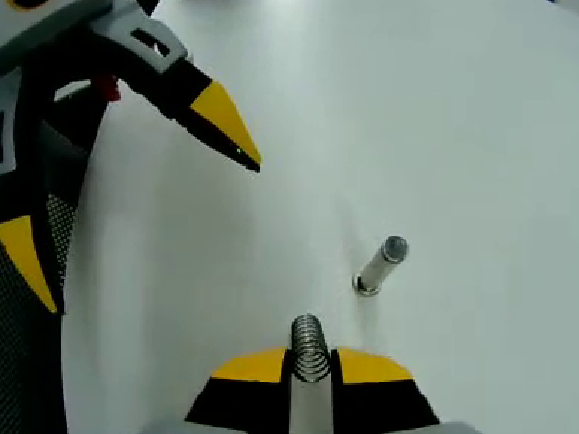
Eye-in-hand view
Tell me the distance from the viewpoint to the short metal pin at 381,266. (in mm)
134 millimeters.

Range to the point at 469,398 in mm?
142 millimeters.

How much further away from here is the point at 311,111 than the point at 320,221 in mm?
42 millimeters.

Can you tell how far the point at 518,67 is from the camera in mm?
285 millimeters.

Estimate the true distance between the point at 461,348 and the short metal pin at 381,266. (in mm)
87 millimeters.

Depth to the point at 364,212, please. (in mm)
197 millimeters.

